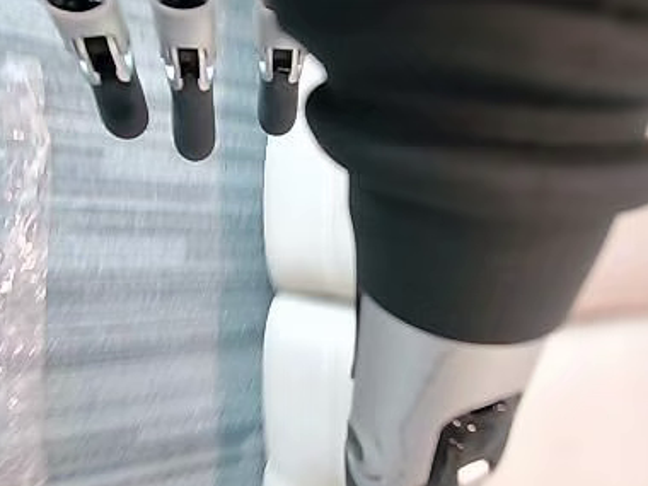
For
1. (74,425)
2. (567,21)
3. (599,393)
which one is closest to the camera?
(567,21)

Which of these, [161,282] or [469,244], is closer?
[469,244]

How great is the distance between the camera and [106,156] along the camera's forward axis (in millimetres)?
573

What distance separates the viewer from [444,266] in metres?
0.063

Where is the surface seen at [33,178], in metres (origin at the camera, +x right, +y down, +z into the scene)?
(-0.313, -0.070, 0.531)

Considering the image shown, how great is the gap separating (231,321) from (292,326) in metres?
0.113

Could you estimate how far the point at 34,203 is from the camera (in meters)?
0.532

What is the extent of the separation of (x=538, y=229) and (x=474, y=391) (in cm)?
2.4

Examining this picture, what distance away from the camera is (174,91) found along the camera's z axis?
0.166m

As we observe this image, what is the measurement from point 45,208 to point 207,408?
0.307m

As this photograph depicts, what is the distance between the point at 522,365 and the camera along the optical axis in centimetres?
7.1

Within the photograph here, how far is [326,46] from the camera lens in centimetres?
5.8

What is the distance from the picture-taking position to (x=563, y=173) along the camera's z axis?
0.188ft

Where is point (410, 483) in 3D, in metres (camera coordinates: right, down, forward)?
(0.014, 0.039, 0.085)

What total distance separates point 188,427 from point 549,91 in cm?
64.8

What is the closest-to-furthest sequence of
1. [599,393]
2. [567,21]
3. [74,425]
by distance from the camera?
[567,21] < [599,393] < [74,425]

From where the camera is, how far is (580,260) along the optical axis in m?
0.063

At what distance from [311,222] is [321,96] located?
47.1 centimetres

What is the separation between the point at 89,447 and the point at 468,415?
0.598 meters

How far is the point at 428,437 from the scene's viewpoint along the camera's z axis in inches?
3.03

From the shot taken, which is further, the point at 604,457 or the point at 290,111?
the point at 604,457

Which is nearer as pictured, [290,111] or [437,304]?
[437,304]

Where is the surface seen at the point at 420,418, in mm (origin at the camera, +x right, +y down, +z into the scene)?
(13, 25, 75)
